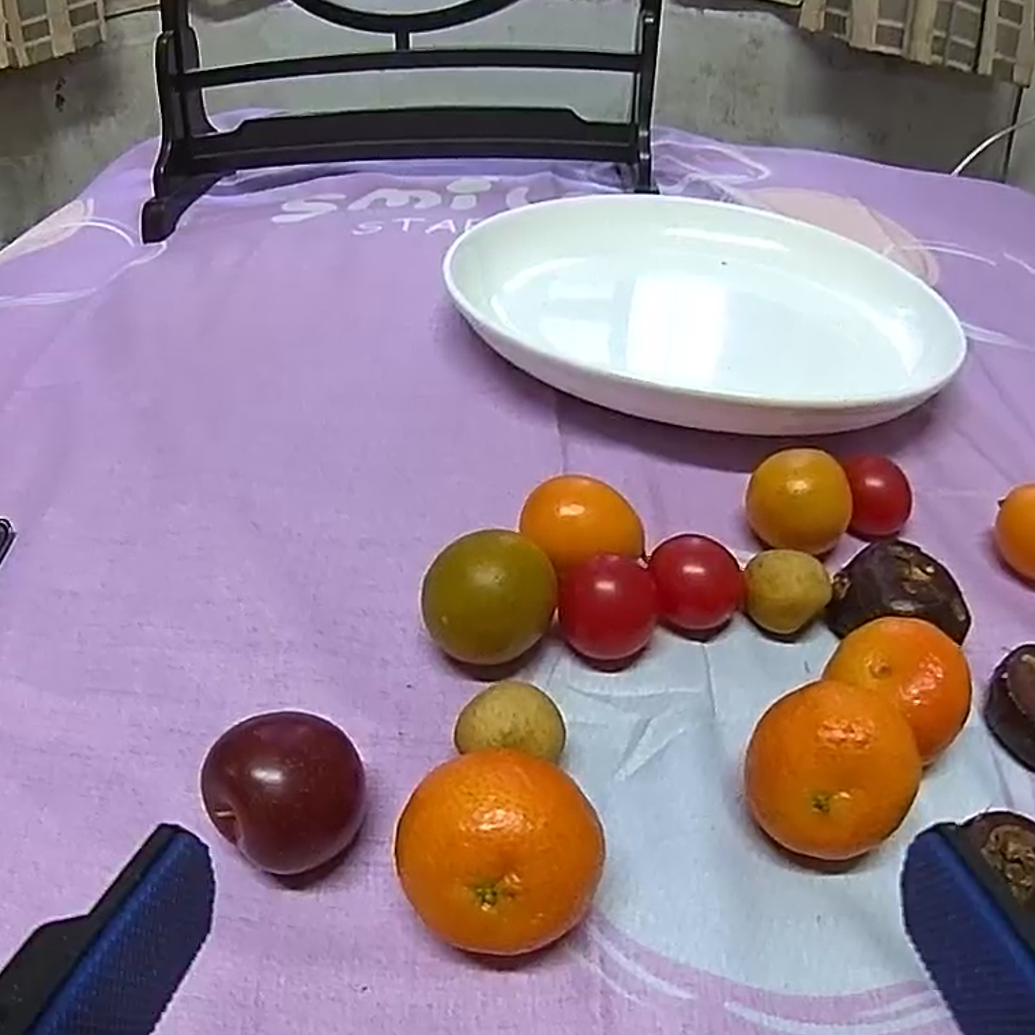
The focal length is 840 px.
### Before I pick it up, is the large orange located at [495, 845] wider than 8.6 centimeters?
no

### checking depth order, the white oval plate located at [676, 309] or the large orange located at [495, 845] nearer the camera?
large orange

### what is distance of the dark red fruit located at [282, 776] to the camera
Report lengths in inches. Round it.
7

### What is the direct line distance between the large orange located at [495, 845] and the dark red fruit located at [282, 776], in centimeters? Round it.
5

